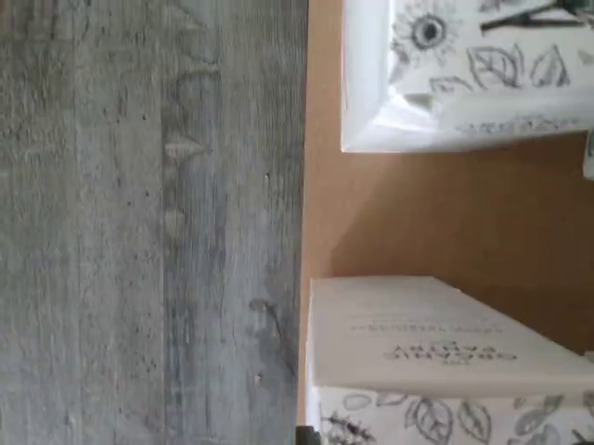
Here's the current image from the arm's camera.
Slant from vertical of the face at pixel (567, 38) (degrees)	82
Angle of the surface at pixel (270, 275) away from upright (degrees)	90
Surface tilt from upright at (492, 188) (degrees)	85
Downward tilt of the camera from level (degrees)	86
